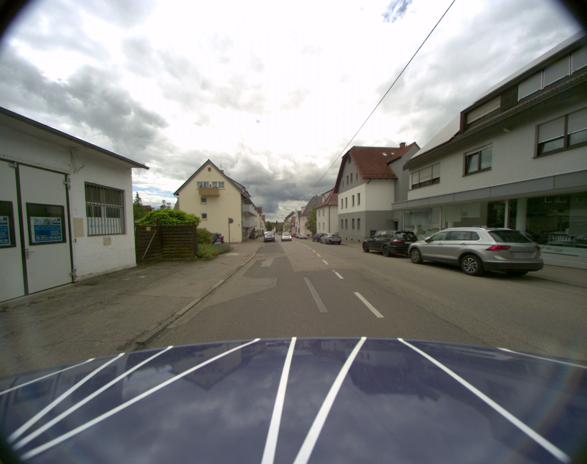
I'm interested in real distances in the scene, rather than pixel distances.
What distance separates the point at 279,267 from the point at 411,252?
6365 millimetres

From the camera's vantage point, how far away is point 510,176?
33.0ft

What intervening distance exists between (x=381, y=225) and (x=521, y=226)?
50.2 ft

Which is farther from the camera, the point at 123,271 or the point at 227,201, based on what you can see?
the point at 227,201

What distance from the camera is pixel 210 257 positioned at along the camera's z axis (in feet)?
37.2

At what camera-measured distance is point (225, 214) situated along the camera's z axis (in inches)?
1383

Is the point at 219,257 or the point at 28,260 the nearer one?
the point at 28,260

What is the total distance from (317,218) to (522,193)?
4249cm

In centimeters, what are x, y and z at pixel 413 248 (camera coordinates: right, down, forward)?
(556, 67, 962)

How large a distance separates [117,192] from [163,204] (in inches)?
365

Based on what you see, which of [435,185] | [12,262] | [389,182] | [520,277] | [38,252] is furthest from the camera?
[389,182]

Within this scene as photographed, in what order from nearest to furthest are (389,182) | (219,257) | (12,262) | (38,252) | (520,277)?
(12,262) < (38,252) < (520,277) < (219,257) < (389,182)

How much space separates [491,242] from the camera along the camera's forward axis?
6.41 m

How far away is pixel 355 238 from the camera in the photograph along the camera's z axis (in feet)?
91.7

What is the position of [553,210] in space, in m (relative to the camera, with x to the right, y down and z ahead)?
(18.06, -1.65, 14.40)

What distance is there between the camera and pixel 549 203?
47.7 feet

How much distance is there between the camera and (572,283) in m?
6.20

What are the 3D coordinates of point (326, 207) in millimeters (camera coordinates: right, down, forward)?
(6583, -5508, 43102)

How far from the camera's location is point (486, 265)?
642 cm

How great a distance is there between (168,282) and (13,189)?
13.8 feet

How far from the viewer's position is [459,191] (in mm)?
12897

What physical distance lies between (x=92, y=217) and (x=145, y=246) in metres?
2.16
